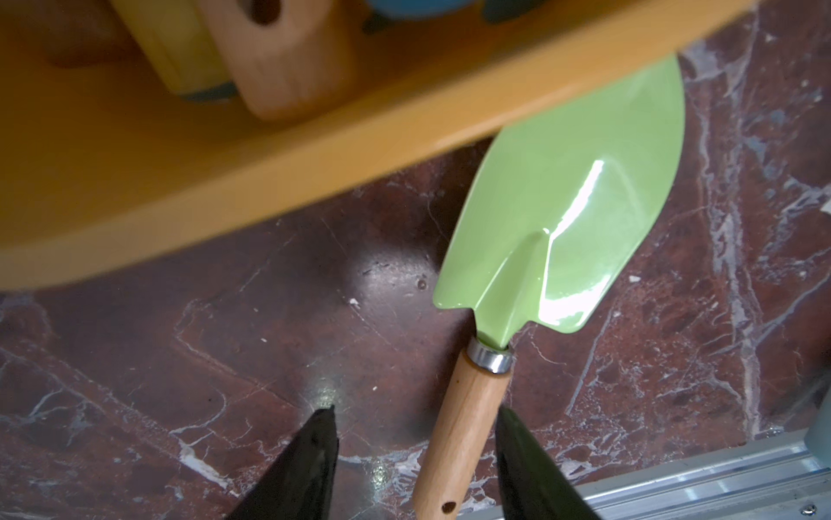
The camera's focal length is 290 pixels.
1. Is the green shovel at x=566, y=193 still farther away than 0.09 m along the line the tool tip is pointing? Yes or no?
no
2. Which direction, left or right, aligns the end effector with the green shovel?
Confirmed: right.
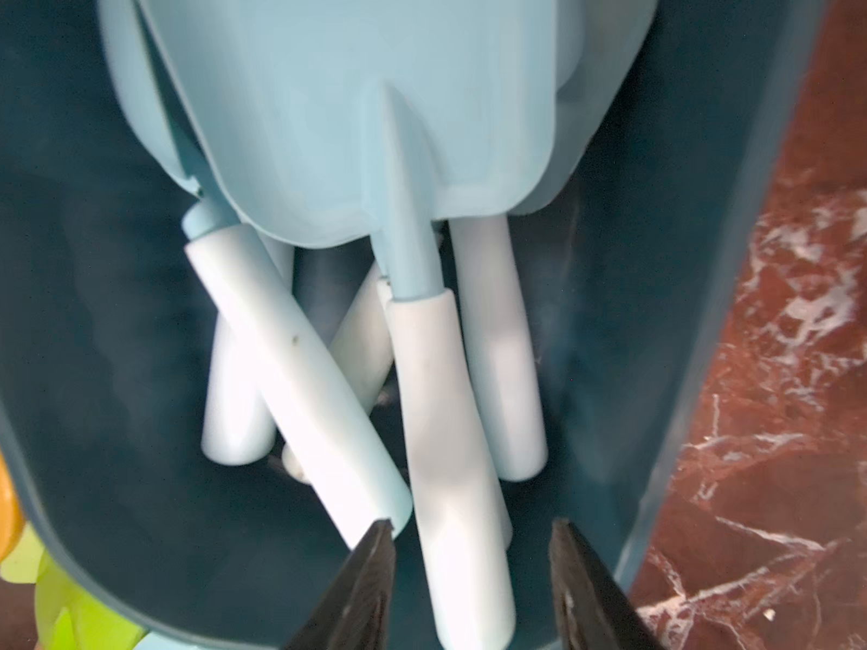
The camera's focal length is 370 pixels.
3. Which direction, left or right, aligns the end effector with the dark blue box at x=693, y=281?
Confirmed: right.
